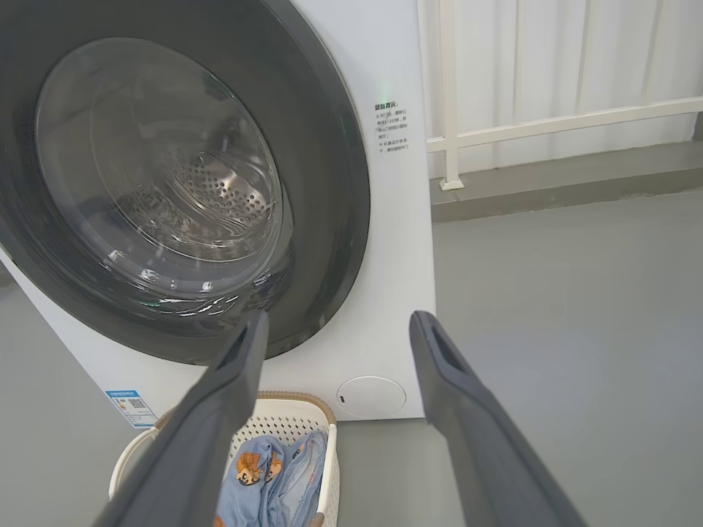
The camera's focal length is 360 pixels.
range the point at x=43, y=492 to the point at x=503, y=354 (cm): 85
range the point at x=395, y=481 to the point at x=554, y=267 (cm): 63
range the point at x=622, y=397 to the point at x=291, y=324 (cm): 52
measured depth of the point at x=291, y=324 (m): 0.42
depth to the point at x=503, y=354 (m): 0.68
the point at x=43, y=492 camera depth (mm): 569
